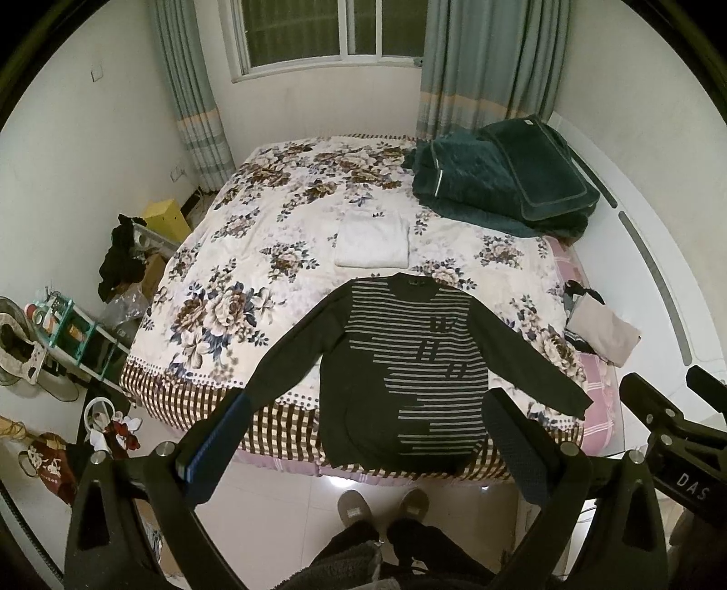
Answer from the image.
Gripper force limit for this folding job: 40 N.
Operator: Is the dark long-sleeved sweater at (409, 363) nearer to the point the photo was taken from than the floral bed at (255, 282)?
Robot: yes
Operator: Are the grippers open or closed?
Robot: They look open.
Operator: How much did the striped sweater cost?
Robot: I can't tell the sweater's price from the photo.
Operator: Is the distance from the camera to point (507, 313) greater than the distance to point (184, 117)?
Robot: no
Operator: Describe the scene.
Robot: A dark striped sweater is spread out on a bed with a floral cover, with a folded white item and a dark green blanket also on the bed. Curtains hang by a window at the back, and assorted belongings sit along the left wall. Robot arms or grippers and a person's feet are visible in the foreground.
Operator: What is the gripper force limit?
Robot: 40 N
